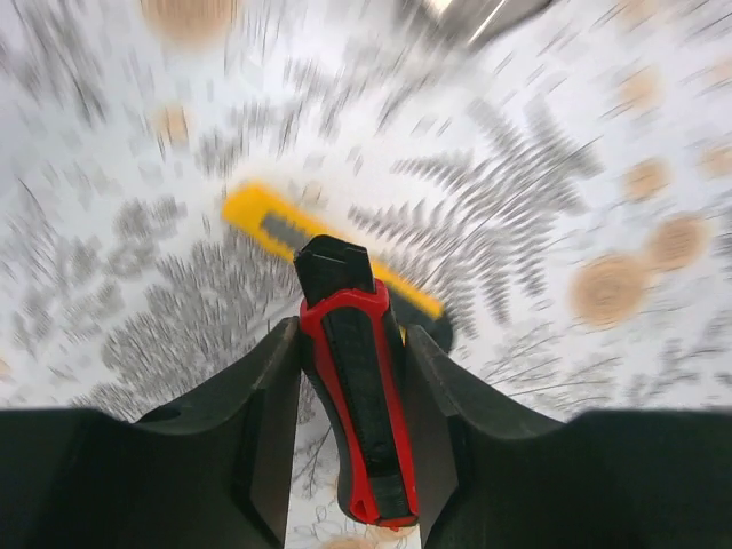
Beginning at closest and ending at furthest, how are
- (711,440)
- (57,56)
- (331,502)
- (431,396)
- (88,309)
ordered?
1. (711,440)
2. (431,396)
3. (57,56)
4. (88,309)
5. (331,502)

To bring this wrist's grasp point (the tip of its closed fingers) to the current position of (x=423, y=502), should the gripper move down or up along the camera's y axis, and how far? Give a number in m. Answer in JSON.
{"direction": "down", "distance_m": 0.033}

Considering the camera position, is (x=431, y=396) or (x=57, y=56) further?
(x=57, y=56)

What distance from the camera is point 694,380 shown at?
0.251m

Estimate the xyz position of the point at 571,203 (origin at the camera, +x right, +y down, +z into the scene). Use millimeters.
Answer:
(103, -37, 215)

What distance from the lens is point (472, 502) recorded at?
6.1 cm

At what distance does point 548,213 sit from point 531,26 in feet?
0.271

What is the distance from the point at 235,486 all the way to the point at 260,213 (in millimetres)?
152

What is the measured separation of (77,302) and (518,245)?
0.212 m

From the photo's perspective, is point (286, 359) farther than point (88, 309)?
No

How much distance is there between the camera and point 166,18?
0.178 metres

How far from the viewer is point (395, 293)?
0.694ft

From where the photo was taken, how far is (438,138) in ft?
0.660

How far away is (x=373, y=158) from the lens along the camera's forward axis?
20.1 cm

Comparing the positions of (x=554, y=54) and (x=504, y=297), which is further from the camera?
(x=504, y=297)

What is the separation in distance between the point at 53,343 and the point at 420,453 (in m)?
0.192

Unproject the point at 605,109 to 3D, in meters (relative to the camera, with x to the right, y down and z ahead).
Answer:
(0.114, -0.078, 0.204)

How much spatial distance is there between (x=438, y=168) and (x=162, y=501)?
0.598 ft

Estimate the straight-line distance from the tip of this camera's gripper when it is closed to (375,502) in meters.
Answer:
0.062

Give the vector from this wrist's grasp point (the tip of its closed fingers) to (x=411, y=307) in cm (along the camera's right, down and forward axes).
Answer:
(2.7, -0.5, 6.3)

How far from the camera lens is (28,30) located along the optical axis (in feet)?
0.574

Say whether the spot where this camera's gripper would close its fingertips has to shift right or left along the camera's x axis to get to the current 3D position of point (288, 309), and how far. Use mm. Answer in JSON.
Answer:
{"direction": "left", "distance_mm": 32}

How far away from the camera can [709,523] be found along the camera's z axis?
2.9cm

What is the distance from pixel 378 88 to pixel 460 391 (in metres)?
0.149

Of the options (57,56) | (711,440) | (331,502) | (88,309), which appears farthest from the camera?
(331,502)

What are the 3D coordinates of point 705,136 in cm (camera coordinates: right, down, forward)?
(16.7, -6.8, 21.2)

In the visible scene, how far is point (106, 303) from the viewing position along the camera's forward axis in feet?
0.685
